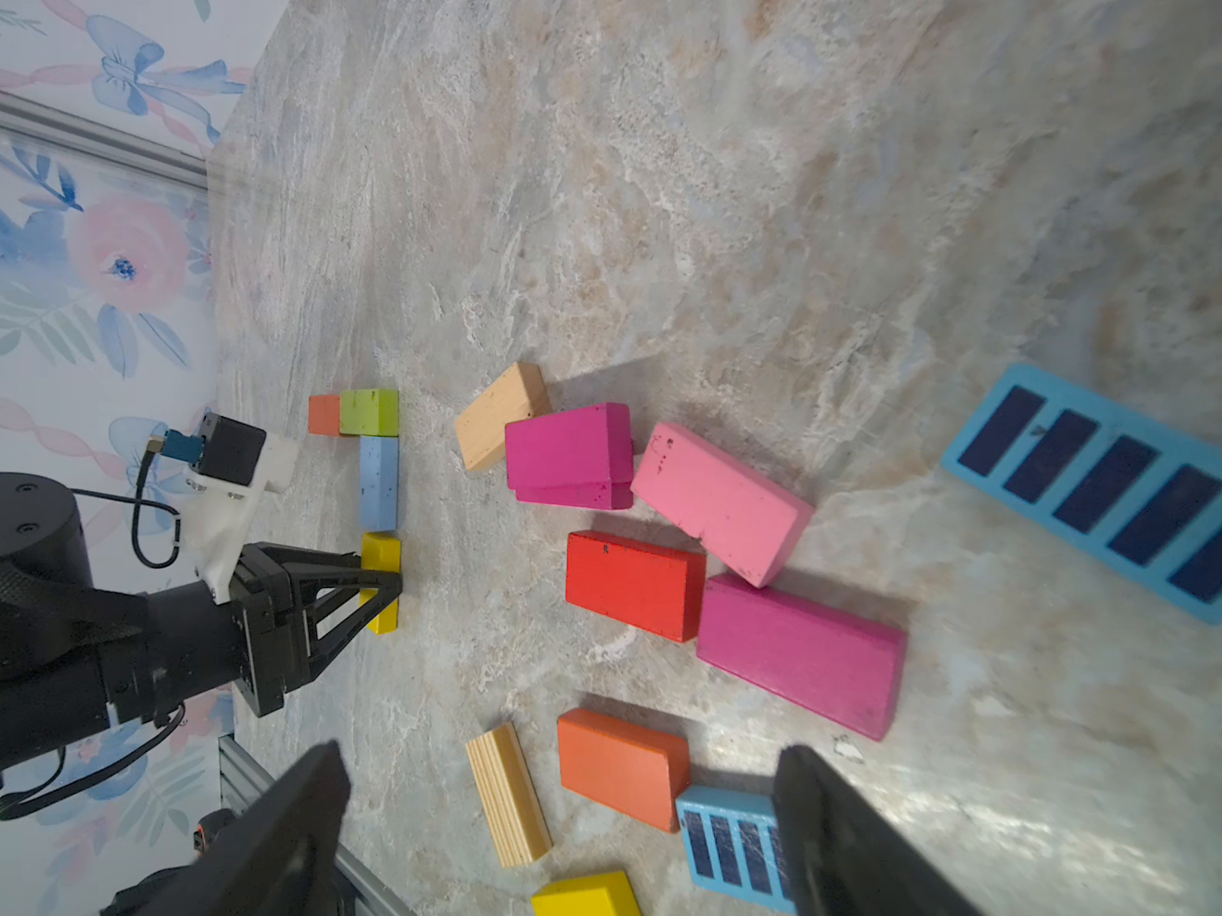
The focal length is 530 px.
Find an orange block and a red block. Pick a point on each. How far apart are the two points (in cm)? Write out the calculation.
Orange block: pixel (626, 763), depth ≈ 21.7 cm
Red block: pixel (636, 582), depth ≈ 21.2 cm
Difference across the image ≈ 7.0 cm
Depth difference = 21.7 - 21.2 = 0.5 cm
Distance = √(difference across the image² + depth difference²) = √(7.0² + 0.5²) = 7.0 cm
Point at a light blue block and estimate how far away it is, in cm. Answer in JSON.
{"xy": [378, 448], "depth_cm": 35.9}
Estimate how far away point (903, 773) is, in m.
0.162
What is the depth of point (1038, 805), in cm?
14.1
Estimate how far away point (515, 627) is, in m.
0.286
